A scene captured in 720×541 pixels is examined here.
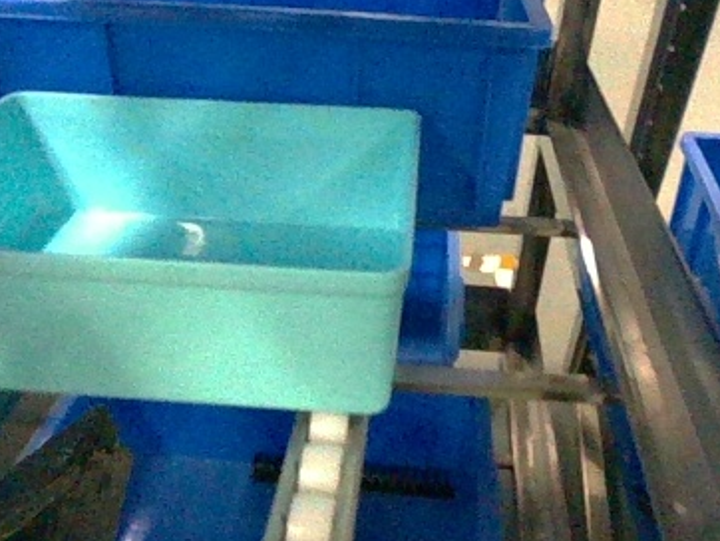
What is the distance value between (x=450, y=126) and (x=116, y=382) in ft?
1.039

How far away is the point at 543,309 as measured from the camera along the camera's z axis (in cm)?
120.2

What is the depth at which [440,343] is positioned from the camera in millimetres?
1003

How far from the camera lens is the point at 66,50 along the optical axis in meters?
0.616

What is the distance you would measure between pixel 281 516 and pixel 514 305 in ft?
2.741

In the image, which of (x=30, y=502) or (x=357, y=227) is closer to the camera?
(x=30, y=502)

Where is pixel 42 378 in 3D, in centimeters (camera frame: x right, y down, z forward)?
(-18.1, 6.2, 46.2)

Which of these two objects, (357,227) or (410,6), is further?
(410,6)

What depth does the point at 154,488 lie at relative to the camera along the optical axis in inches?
36.80

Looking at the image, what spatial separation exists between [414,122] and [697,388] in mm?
266

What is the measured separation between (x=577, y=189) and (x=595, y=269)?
0.470 feet

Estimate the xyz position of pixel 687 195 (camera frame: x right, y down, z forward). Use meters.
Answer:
(0.463, -0.106, 1.115)

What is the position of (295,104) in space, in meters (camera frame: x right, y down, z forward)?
(-0.049, -0.126, 0.604)

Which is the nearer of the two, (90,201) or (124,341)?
(124,341)

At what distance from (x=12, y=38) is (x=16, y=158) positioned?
94mm

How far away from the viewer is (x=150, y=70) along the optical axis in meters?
0.619

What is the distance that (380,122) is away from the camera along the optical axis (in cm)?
59.3

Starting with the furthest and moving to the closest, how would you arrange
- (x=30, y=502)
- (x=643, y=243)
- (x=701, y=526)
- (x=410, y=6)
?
(x=410, y=6) > (x=643, y=243) > (x=701, y=526) > (x=30, y=502)

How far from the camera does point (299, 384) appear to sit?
446mm

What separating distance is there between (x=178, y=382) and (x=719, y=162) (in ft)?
3.098

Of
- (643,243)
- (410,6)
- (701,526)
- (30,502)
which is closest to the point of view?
(30,502)

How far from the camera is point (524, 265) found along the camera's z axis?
45.27 inches

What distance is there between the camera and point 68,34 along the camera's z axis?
609 millimetres
